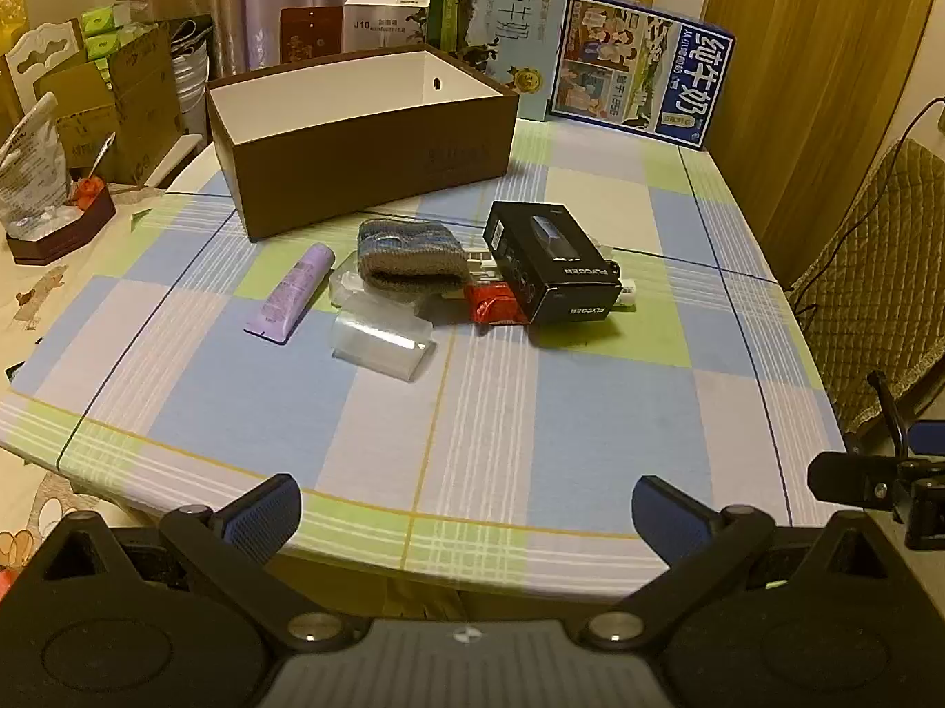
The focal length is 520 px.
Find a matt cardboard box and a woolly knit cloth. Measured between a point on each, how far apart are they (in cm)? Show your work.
Matt cardboard box: at (370, 145), depth ≈ 51.0 cm
Woolly knit cloth: at (408, 255), depth ≈ 42.5 cm
Difference across the image ≈ 15.0 cm
Depth difference = 51.0 − 42.5 = 8.5 cm
Straight-line distance = √(difference across the image² + depth difference²) = √(15.0² + 8.5²) = 17.2 cm
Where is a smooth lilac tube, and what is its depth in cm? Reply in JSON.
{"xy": [291, 293], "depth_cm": 44.4}
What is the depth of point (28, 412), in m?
0.333
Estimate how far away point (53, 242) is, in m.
0.852
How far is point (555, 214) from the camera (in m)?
0.485
